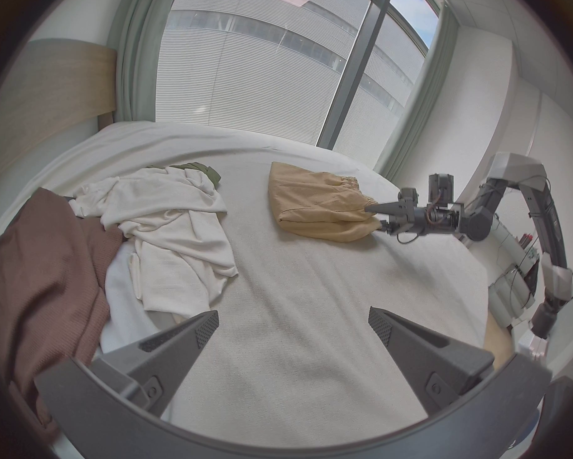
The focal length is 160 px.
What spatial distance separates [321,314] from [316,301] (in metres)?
0.02

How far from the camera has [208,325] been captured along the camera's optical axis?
0.08m

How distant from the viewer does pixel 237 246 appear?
8.74 inches

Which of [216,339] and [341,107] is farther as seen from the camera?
[341,107]

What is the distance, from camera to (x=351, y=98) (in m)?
1.03

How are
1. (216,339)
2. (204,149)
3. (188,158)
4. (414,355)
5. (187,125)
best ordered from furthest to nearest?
(187,125)
(204,149)
(188,158)
(216,339)
(414,355)

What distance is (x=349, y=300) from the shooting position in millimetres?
209

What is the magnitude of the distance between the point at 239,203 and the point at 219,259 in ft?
0.48

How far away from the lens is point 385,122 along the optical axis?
125.2 cm

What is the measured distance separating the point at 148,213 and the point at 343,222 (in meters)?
0.32

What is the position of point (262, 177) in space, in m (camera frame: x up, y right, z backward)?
(0.139, -0.064, -0.417)

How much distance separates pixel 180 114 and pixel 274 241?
1166 millimetres

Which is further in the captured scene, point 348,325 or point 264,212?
point 264,212

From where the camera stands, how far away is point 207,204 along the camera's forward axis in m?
0.23

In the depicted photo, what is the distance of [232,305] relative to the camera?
0.16 metres

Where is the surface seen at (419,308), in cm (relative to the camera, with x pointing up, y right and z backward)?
(-14.5, 24.5, -22.4)

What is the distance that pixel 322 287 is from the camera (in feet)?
0.70

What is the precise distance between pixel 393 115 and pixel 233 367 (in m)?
2.02

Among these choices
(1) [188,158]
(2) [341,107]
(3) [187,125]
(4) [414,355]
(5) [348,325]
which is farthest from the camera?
(2) [341,107]

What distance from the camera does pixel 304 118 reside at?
1148 millimetres

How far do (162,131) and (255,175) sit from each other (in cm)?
57.0

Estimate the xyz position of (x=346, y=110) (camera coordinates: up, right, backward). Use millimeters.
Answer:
(983, 486, -1097)

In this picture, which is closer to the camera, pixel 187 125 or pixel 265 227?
pixel 265 227
